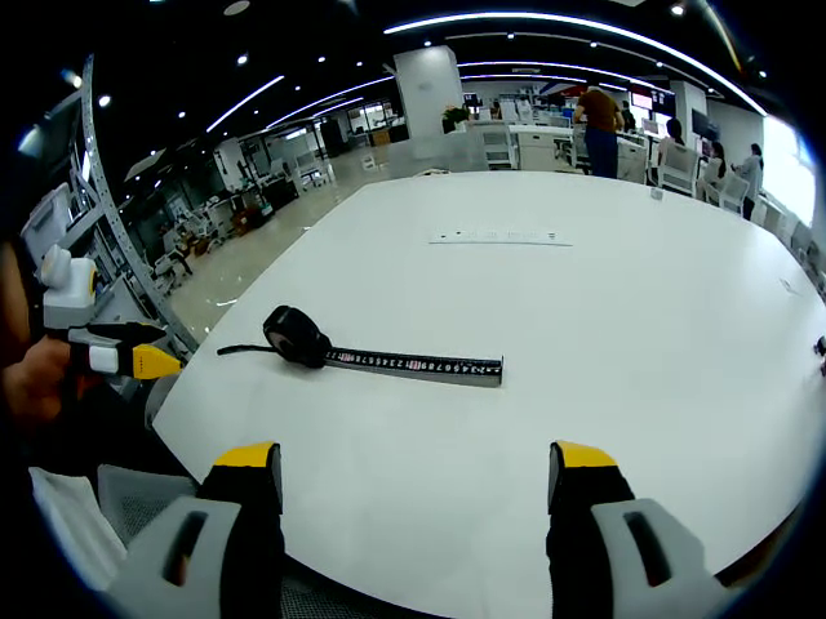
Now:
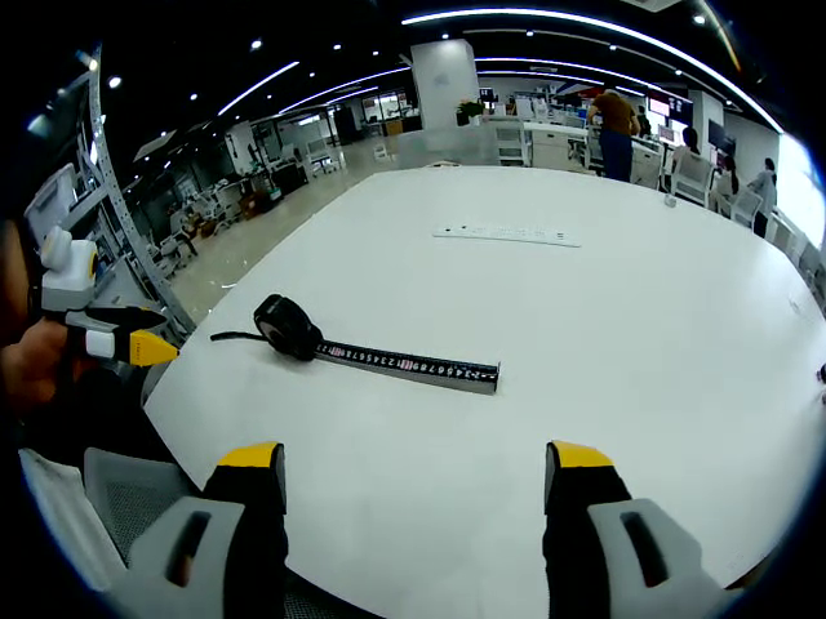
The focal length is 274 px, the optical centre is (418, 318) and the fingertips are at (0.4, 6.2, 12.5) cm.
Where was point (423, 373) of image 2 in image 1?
[431, 372]
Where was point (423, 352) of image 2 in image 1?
[430, 352]
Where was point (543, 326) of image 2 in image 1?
[542, 322]
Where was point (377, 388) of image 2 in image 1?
[386, 390]
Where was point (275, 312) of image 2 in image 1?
[285, 322]
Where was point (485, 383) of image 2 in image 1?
[490, 376]
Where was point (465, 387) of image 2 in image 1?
[471, 382]
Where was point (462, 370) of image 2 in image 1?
[468, 367]
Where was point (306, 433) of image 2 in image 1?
[313, 437]
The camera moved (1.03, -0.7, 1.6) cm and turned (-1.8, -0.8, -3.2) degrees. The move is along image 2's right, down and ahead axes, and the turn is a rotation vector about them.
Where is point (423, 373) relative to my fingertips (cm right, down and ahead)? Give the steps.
Same point in image 1: (431, 372)
Lens distortion: small
Without the rotation = (431, 372) rotated by (1.8, 0.8, 3.2) degrees = (432, 364)
Disparity in x = 432 - 423 = 9 px, too small to triangulate
Depth by eye ≈ 29.3 cm
Right of the camera = (x - centre x) × depth / focal length = (423 - 418) × 29.3 / 274 = 0.5 cm
Down from the camera = (y - centre y) × depth / focal length = (373 - 318) × 29.3 / 274 = 5.9 cm
Offset = (right, down, depth) - fingertips = (0.5, 5.9, 29.3) - (0.4, 6.2, 12.5) = (0.1, -0.3, 16.8) cm
Between the fingers? no
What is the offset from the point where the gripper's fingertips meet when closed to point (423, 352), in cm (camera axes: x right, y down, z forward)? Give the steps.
Same point in image 1: (430, 352)
Lens distortion: small
Without the rotation = (430, 352) rotated by (1.8, 0.8, 3.2) degrees = (432, 344)
Disparity in x = 432 - 423 = 9 px, too small to triangulate
Depth by eye ≈ 32.8 cm
Right of the camera = (x - centre x) × depth / focal length = (423 - 418) × 32.8 / 274 = 0.6 cm
Down from the camera = (y - centre y) × depth / focal length = (352 - 318) × 32.8 / 274 = 4.1 cm
Offset = (right, down, depth) - fingertips = (0.6, 4.1, 32.8) - (0.4, 6.2, 12.5) = (0.2, -2.1, 20.3) cm
Between the fingers? no
